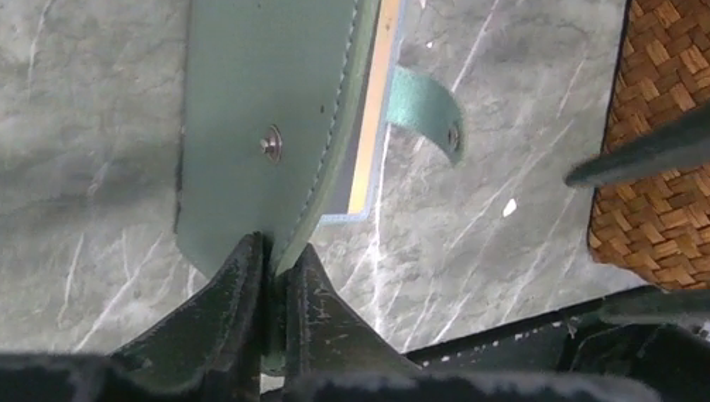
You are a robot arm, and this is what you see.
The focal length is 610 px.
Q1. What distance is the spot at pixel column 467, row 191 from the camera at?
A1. 287 mm

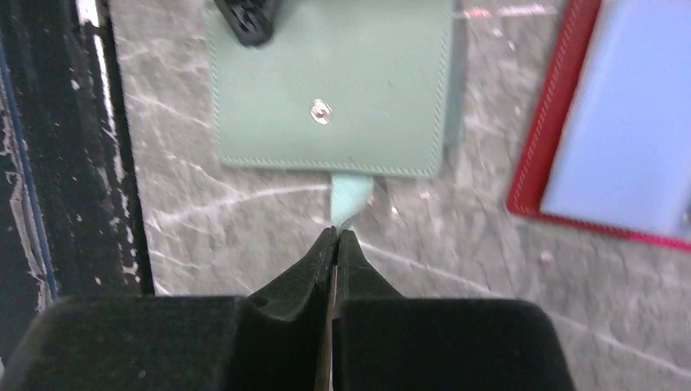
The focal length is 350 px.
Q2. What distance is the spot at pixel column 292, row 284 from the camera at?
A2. 87 mm

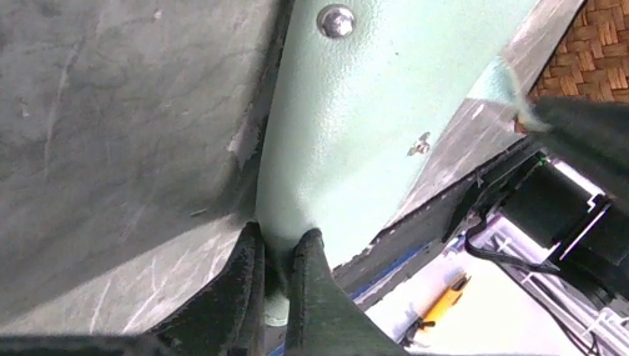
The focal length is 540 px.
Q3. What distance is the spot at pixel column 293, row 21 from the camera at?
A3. 110 mm

